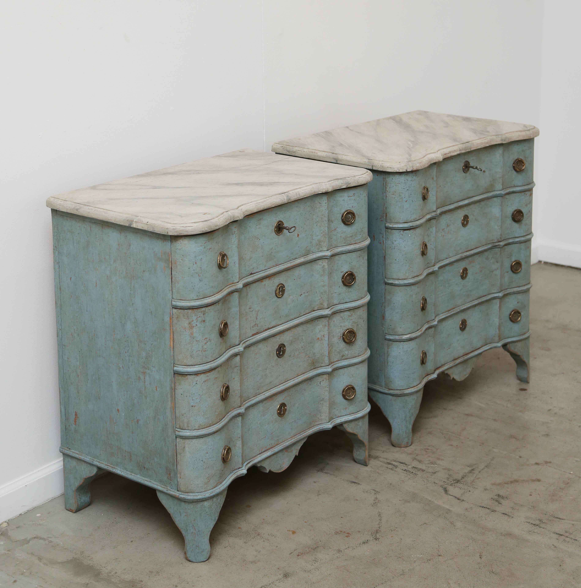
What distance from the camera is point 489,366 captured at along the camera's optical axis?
386cm

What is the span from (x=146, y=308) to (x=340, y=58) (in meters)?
1.78

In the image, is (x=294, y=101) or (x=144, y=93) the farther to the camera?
(x=294, y=101)

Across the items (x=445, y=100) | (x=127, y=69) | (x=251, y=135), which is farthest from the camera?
(x=445, y=100)

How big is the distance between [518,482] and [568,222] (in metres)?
2.54

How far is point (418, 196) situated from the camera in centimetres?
290

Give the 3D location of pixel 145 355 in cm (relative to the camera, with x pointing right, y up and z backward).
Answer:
(-41, -17, -241)

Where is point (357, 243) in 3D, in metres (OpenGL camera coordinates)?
(0.22, 0.16, -2.78)

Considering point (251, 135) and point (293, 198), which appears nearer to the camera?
point (293, 198)

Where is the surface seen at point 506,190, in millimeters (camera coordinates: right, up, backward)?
(829, 398, -3305)

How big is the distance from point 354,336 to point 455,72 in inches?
80.6

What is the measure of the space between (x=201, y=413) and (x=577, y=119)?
11.2 ft

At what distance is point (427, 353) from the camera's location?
3160 millimetres

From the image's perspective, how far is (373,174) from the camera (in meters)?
2.91

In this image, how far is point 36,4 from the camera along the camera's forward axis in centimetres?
254

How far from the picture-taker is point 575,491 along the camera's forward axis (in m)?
2.86

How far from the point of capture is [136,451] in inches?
99.1

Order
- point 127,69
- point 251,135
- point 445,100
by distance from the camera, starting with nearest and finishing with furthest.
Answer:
1. point 127,69
2. point 251,135
3. point 445,100

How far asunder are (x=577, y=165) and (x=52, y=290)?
11.0 ft

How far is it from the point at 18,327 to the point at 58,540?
669 mm

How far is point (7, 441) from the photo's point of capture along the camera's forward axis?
275cm

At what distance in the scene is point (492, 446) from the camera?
10.4 ft
